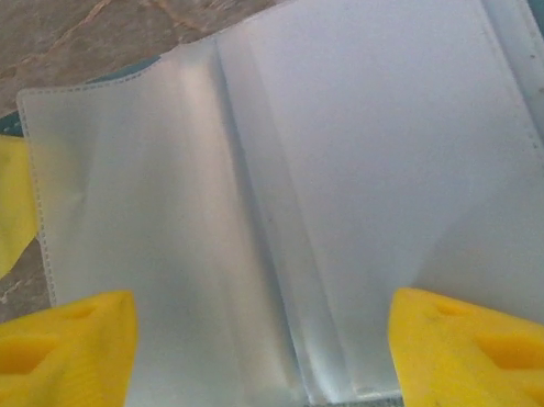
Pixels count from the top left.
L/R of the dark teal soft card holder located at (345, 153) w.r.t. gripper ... Right.
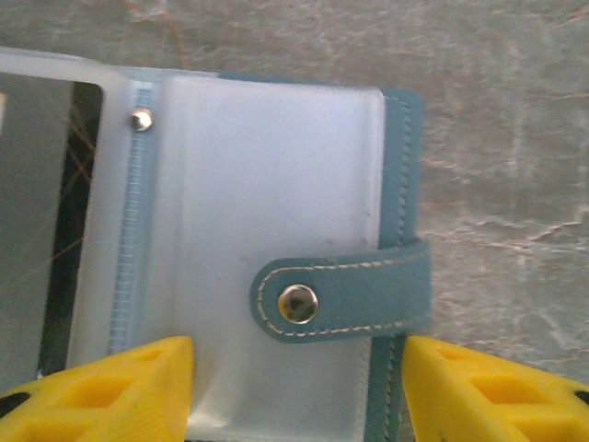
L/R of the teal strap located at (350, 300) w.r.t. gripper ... Right.
